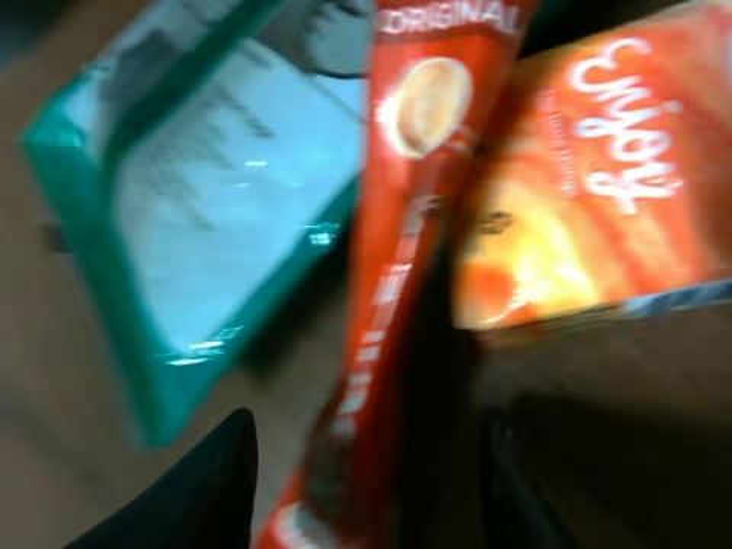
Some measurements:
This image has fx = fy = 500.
Tell me how to nudge the arm so it's aiming right at the snack packet located at [446, 46]. (in cm) Answer: right 1.5 and up 7.1
What's the approach-axis offset to the snack packet located at [446, 46] from the fingertips (cm)? Answer: 2.3
